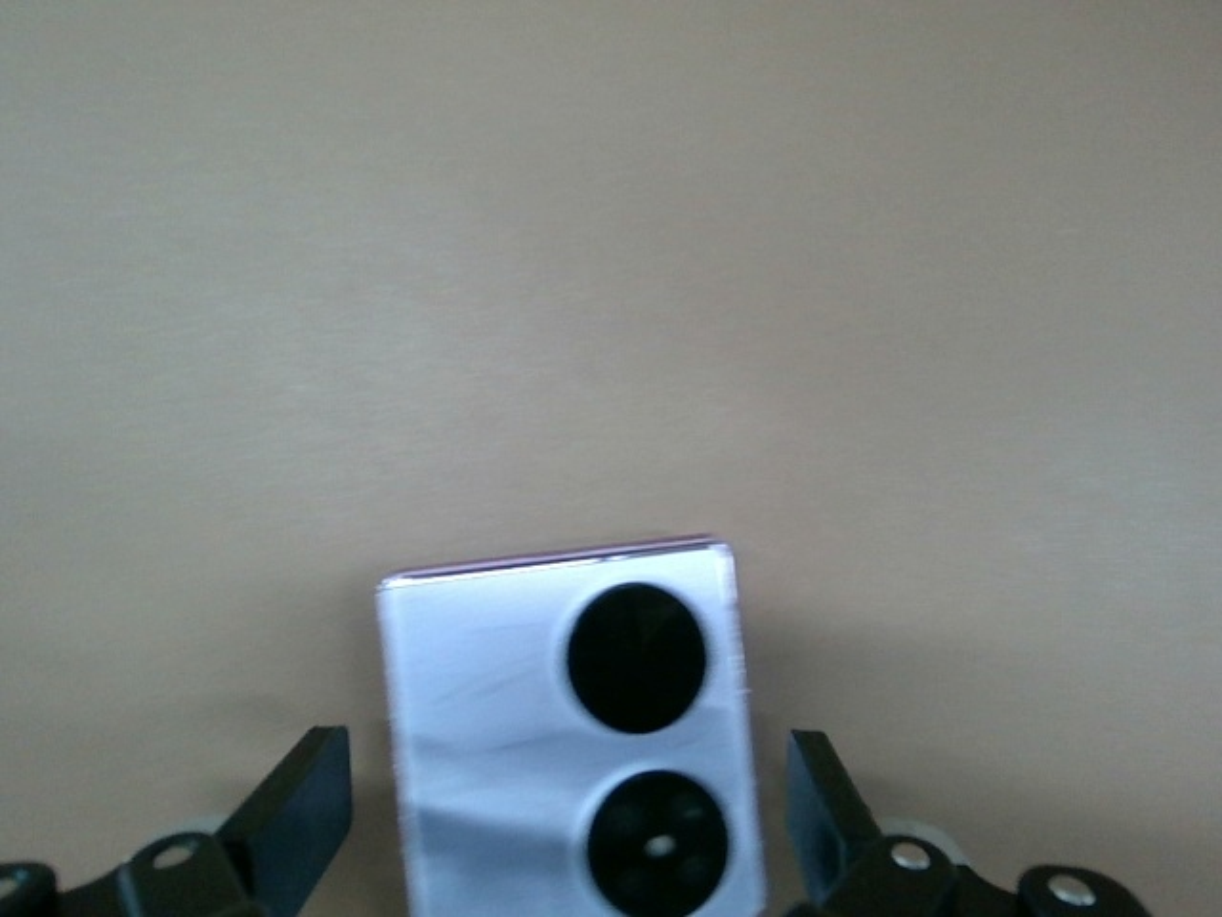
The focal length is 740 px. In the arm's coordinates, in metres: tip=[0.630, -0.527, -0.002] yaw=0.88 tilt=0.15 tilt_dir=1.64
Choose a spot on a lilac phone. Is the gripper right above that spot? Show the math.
Lilac phone: pixel (573, 736)
Going straight down, the gripper lands at: (570, 746)
Offset right in the image ≈ 0.001 m
Offset up in the image ≈ 0.006 m
Image right, in the arm's axes = (cos(yaw), sin(yaw)) = (cos(0.88), sin(0.88)) = (0.637, 0.771)
Image up, in the arm's axes = (-sin(yaw), cos(yaw)) = (-0.771, 0.637)
Move = offset right × image right + offset up × image up = 0.001 × (0.637, 0.771) + 0.006 × (-0.771, 0.637) = (-0.004, 0.005) m
Target = tip + move = (0.630, -0.527) + (-0.004, 0.005) = (0.626, -0.522) m
Length of the move = √((-0.004)² + 0.005²) = 0.006 m
Lined up (within 0.02 m)? 0.006 < 0.02, so yes
